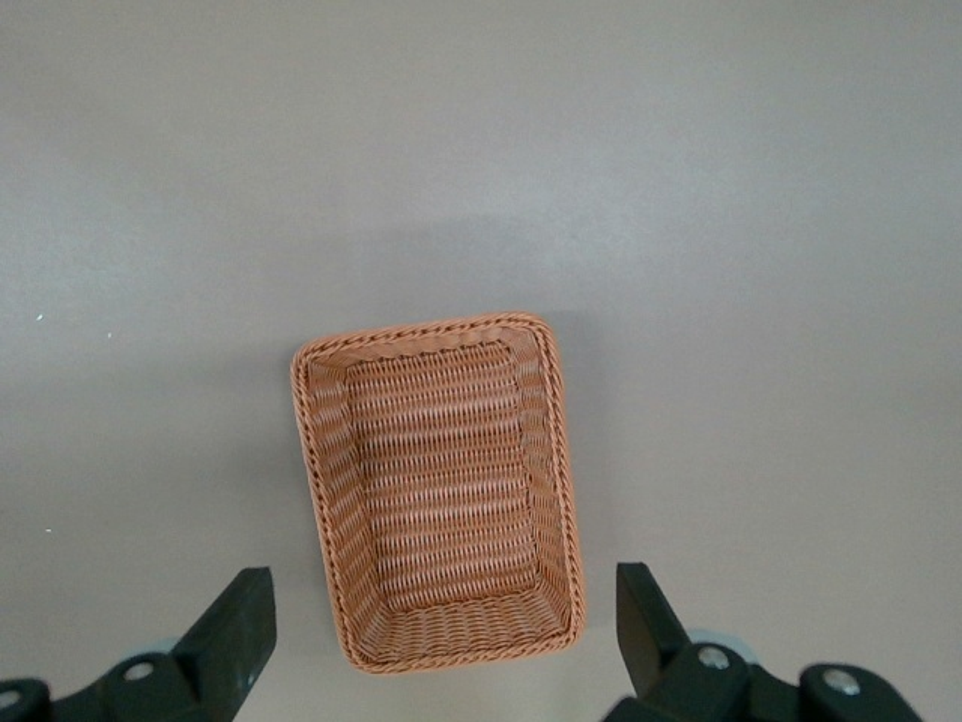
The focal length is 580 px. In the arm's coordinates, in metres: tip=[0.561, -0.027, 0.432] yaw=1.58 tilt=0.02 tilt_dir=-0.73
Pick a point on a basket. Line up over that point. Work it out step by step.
Basket: at (432, 421)
Spot straight below the gripper: (476, 366)
Offset right in the picture: about -0.046 m
Offset up in the picture: about -0.056 m
Picture right, in the arm's axes = (cos(yaw), sin(yaw)) = (cos(1.58), sin(1.58)) = (-0.009, 1.000)
Picture up, in the arm's axes = (-sin(yaw), cos(yaw)) = (-1.000, -0.009)
Move = offset right * picture right + offset up * picture up = -0.046 * (-0.009, 1.000) + (-0.056) * (-1.000, -0.009) = (0.056, -0.045) m
New position = tip + move = (0.561, -0.027) + (0.056, -0.045) = (0.617, -0.072) m
Length of the move = sqrt(0.056^2 + (-0.045)^2) = 0.072 m
Already lined up (within 0.02 m)? 0.072 >= 0.02, so no
